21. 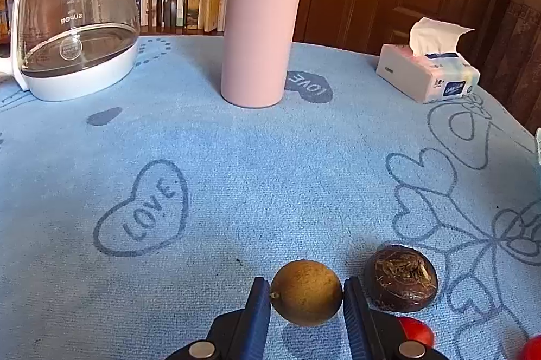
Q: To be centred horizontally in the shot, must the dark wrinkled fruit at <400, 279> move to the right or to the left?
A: Left.
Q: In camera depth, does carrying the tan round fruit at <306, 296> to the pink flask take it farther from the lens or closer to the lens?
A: Farther.
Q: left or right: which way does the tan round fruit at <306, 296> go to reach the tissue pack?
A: Right.
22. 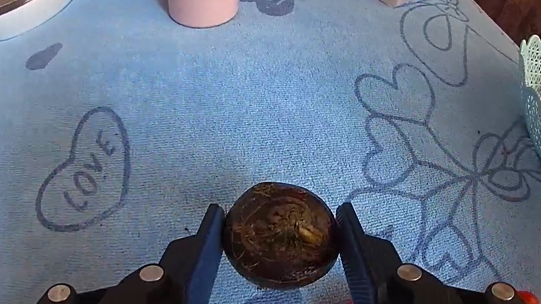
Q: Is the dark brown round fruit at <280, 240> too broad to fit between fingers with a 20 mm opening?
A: Yes.
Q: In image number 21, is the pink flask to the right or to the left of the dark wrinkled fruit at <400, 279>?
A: Left.
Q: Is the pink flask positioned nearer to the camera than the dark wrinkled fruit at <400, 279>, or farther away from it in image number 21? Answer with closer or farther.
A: Farther.
